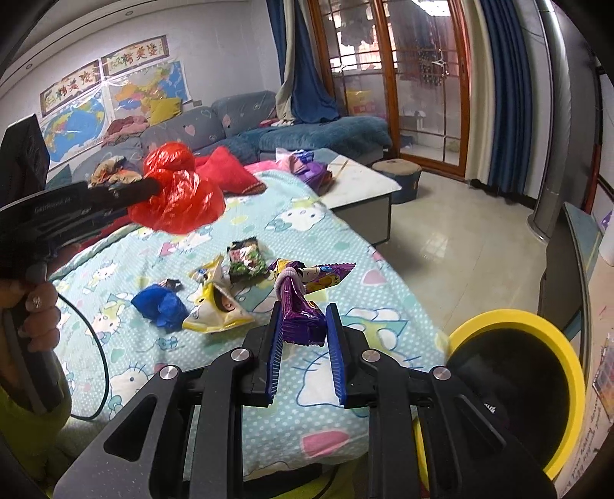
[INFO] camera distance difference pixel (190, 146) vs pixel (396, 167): 746 mm
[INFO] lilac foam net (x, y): Not in frame
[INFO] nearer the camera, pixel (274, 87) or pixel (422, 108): Pixel (422, 108)
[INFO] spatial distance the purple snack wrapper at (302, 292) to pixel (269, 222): 292 mm
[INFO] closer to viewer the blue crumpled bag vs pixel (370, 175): The blue crumpled bag
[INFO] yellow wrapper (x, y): (214, 307)
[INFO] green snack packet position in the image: (245, 261)
